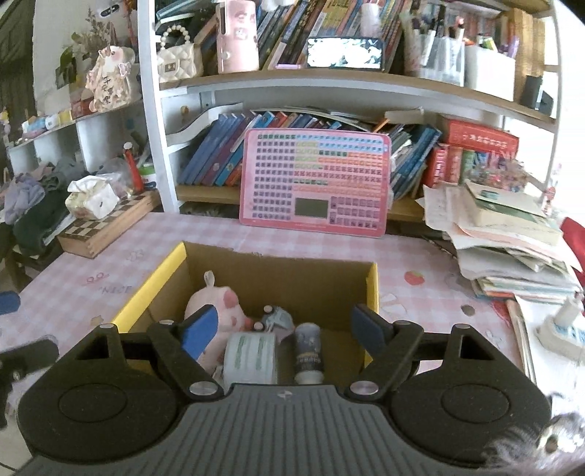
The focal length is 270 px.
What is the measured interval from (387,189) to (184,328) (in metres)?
0.533

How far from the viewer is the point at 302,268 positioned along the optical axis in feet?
1.015

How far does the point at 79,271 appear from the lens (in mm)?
470

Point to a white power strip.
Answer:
(563, 330)

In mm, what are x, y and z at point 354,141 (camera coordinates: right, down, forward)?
(154, -219, 534)

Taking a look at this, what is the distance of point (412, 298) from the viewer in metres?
0.403

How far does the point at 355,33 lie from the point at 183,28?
392 mm

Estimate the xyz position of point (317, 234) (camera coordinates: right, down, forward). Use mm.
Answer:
(77, -21, 579)

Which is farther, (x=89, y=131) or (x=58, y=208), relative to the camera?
(x=89, y=131)

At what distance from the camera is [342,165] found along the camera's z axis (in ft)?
1.793

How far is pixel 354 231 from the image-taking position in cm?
56.7

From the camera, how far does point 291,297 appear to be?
33.1 cm

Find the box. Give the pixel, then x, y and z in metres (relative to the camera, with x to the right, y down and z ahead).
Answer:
(373, 289), at (0.091, 0.045, 0.256)

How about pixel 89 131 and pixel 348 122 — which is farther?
pixel 89 131

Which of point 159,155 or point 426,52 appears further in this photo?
point 159,155

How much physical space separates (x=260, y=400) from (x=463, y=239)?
1.412 feet

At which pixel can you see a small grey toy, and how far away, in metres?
(278, 319), 0.326 metres

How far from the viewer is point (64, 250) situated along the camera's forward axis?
21.13 inches

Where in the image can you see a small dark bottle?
[308, 352]

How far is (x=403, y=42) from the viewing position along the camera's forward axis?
43.4 centimetres

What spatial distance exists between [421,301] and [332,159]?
0.335 meters
